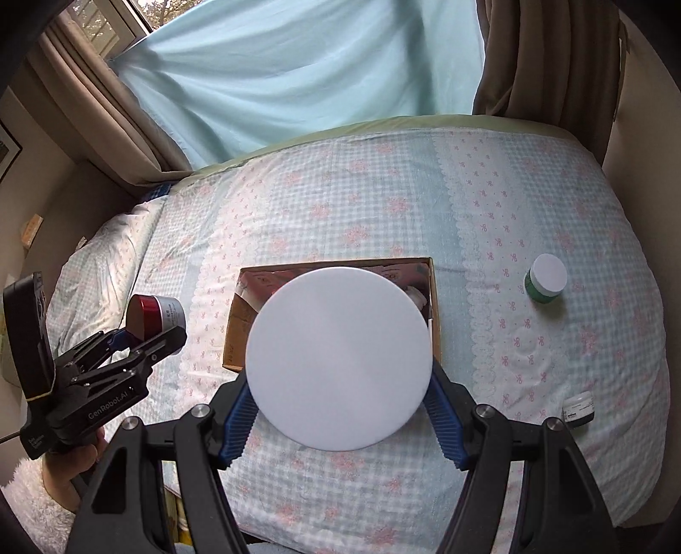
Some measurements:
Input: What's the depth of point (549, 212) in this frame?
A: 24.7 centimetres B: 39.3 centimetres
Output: B
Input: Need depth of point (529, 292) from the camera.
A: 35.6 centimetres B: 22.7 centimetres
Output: A
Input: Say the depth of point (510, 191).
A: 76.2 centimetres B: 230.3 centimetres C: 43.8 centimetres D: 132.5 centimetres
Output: C
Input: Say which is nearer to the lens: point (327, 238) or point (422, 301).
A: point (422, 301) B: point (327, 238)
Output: A
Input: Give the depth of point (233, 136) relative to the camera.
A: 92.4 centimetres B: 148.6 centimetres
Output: A
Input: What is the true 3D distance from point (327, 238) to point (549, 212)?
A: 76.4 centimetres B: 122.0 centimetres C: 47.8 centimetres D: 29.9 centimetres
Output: C
